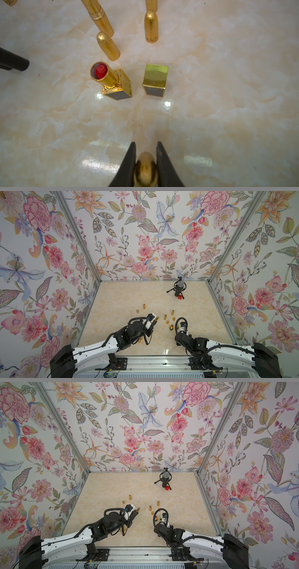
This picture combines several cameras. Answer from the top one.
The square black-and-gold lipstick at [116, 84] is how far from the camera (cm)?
roughly 10.2 cm
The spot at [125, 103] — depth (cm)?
roughly 13.8 cm
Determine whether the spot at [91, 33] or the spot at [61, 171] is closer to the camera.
the spot at [61, 171]
